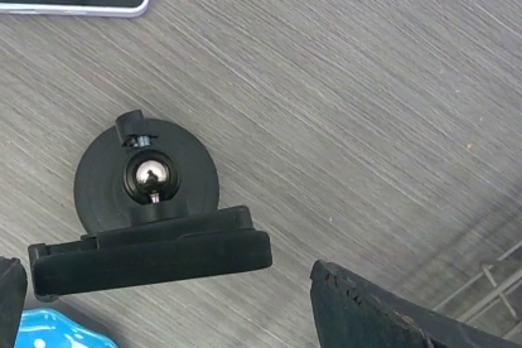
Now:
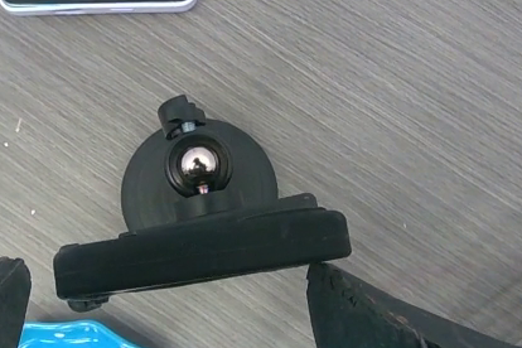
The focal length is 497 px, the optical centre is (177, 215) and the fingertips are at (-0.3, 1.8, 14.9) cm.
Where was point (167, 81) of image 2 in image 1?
[118, 82]
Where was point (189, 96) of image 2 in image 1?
[141, 100]
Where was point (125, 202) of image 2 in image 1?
[78, 196]
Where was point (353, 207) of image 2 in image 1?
[287, 202]
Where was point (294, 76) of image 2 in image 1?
[236, 82]
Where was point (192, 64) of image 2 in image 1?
[142, 68]
